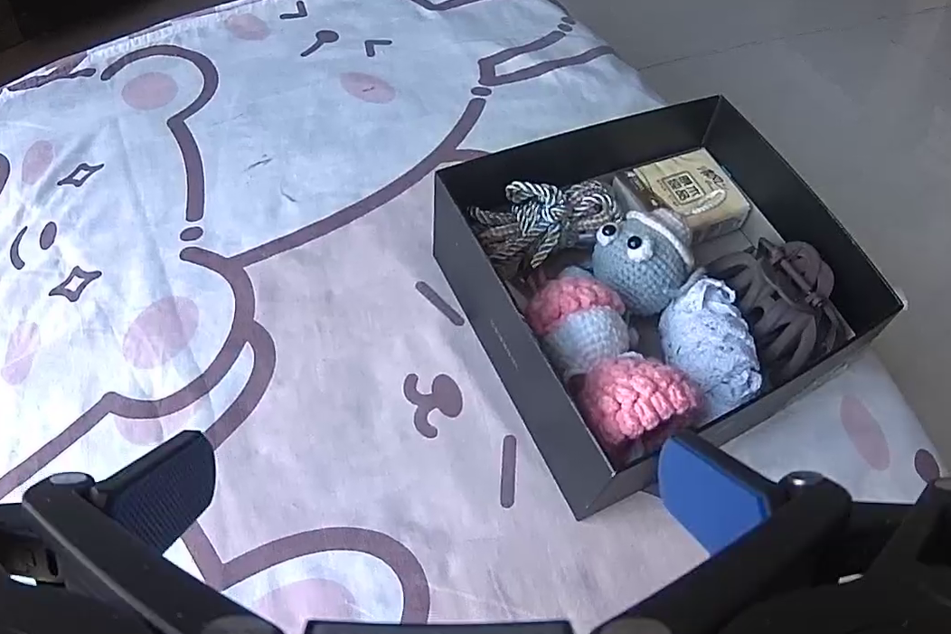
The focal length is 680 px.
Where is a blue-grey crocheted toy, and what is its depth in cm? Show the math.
Location: (642, 254)
Edges: (617, 224), (680, 291)
Size in the image = √((680 − 617)² + (291 − 224)²) = 92 px
Real size ≈ 4.8 cm
Depth = focal length × real size / size in the image = 680 × 4.8 / 92 = 35.5 cm
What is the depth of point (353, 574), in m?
0.286
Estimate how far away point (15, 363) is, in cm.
34.4
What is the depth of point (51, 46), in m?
0.807
